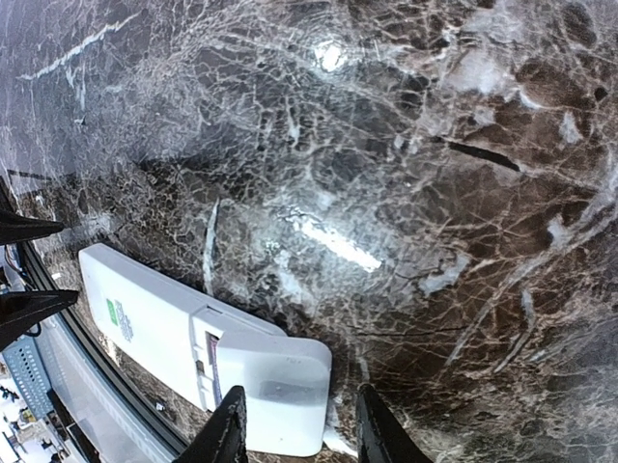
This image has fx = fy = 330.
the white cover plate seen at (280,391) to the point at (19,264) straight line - 463 mm
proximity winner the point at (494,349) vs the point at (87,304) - the point at (494,349)
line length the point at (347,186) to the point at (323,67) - 33 mm
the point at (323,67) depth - 80 mm
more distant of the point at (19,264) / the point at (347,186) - the point at (19,264)
